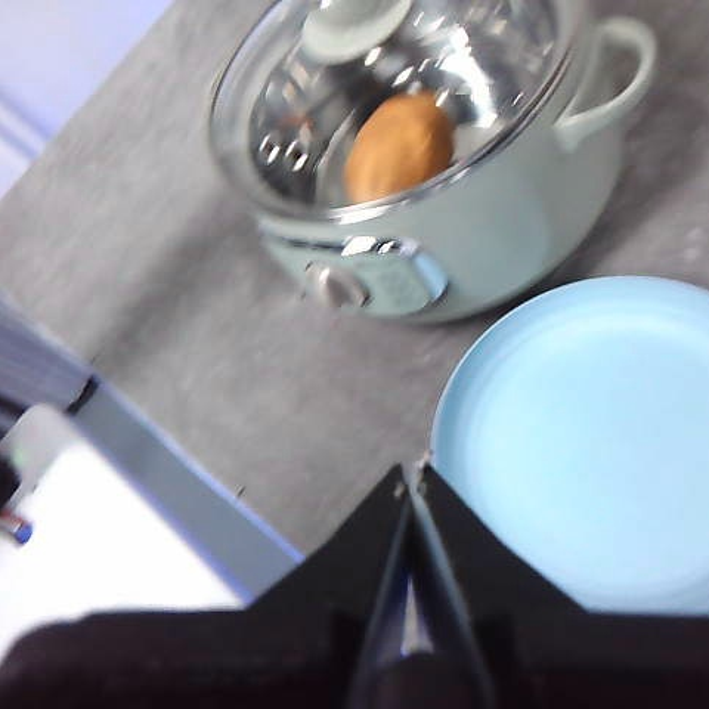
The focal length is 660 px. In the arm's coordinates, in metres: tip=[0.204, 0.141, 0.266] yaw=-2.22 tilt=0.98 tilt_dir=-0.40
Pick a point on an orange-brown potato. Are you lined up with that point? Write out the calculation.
Orange-brown potato: at (402, 146)
Where the gripper would land if lowered vertically: (578, 659)
Offset right in the picture ≈ -0.055 m
Offset up in the picture ≈ 0.273 m
Picture right, in the arm's axes = (cos(yaw), sin(yaw)) = (cos(-2.22), sin(-2.22)) = (-0.605, -0.797)
Picture up, in the arm's axes = (-sin(yaw), cos(yaw)) = (0.797, -0.605)
Move = offset right · picture right + offset up · picture up = -0.055 · (-0.605, -0.797) + 0.273 · (0.797, -0.605) = (0.251, -0.121) m
Goal = tip + move = (0.204, 0.141) + (0.251, -0.121) = (0.455, 0.020) m
Length of the move = √(0.251² + (-0.121)²) = 0.279 m
Lined up (within 0.02 m)? 0.279 ≥ 0.02, so no
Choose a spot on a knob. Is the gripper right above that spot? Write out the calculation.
Knob: at (336, 287)
Where the gripper would land if lowered vertically: (578, 659)
Offset right in the picture ≈ -0.105 m
Offset up in the picture ≈ 0.194 m
Picture right, in the arm's axes = (cos(yaw), sin(yaw)) = (cos(-2.22), sin(-2.22)) = (-0.605, -0.797)
Picture up, in the arm's axes = (-sin(yaw), cos(yaw)) = (0.797, -0.605)
Move = offset right · picture right + offset up · picture up = -0.105 · (-0.605, -0.797) + 0.194 · (0.797, -0.605) = (0.218, -0.034) m
Goal = tip + move = (0.204, 0.141) + (0.218, -0.034) = (0.422, 0.107) m
Length of the move = √(0.218² + (-0.034)²) = 0.221 m
Lined up (within 0.02 m)? 0.221 ≥ 0.02, so no
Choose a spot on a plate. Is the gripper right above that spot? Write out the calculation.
Plate: at (628, 427)
Where the gripper would land if lowered vertically: (578, 659)
Offset right in the picture ≈ 0.045 m
Offset up in the picture ≈ 0.117 m
Picture right, in the arm's axes = (cos(yaw), sin(yaw)) = (cos(-2.22), sin(-2.22)) = (-0.605, -0.797)
Picture up, in the arm's axes = (-sin(yaw), cos(yaw)) = (0.797, -0.605)
Move = offset right · picture right + offset up · picture up = 0.045 · (-0.605, -0.797) + 0.117 · (0.797, -0.605) = (0.066, -0.107) m
Goal = tip + move = (0.204, 0.141) + (0.066, -0.107) = (0.270, 0.034) m
Length of the move = √(0.066² + (-0.107)²) = 0.126 m
Lined up (within 0.02 m)? 0.126 ≥ 0.02, so no
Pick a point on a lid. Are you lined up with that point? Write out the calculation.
Lid: at (297, 89)
Where the gripper would land if lowered vertically: (578, 659)
Offset right in the picture ≈ -0.131 m
Offset up in the picture ≈ 0.353 m
Picture right, in the arm's axes = (cos(yaw), sin(yaw)) = (cos(-2.22), sin(-2.22)) = (-0.605, -0.797)
Picture up, in the arm's axes = (-sin(yaw), cos(yaw)) = (0.797, -0.605)
Move = offset right · picture right + offset up · picture up = -0.131 · (-0.605, -0.797) + 0.353 · (0.797, -0.605) = (0.361, -0.109) m
Goal = tip + move = (0.204, 0.141) + (0.361, -0.109) = (0.565, 0.032) m
Length of the move = √(0.361² + (-0.109)²) = 0.377 m
Lined up (within 0.02 m)? 0.377 ≥ 0.02, so no
